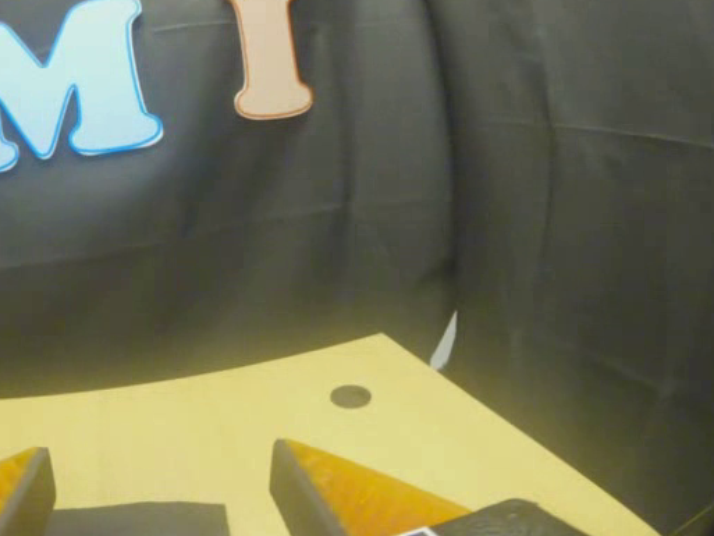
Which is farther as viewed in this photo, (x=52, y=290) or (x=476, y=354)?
(x=476, y=354)

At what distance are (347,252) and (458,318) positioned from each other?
28.7 cm

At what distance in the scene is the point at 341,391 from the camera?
603 millimetres

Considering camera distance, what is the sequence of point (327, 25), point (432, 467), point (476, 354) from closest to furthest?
point (432, 467) < point (327, 25) < point (476, 354)

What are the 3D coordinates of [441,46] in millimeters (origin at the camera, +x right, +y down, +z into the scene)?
(212, -462, 772)

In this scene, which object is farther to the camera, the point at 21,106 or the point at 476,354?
the point at 476,354

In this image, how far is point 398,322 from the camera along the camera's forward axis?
3.149 feet

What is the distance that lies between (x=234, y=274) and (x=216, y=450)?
373 mm

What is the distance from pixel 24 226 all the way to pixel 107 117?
23.8cm

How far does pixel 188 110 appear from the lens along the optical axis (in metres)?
0.621

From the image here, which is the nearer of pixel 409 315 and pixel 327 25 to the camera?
pixel 327 25

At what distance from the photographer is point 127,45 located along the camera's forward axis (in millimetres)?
549

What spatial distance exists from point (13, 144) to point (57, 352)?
405mm

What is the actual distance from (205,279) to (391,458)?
45.3cm

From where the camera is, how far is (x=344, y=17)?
741mm

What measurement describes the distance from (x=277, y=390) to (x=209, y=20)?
67.0 cm

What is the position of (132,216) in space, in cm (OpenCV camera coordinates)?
(-34.0, -9.1, 61.3)

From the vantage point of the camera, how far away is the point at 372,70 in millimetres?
773

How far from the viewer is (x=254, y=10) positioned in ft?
2.121

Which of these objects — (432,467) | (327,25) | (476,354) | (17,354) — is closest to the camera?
(432,467)

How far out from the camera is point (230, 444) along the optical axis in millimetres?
465

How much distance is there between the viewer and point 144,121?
59.0 centimetres

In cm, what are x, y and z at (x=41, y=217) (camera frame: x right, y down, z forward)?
(-46.7, -8.7, 53.9)
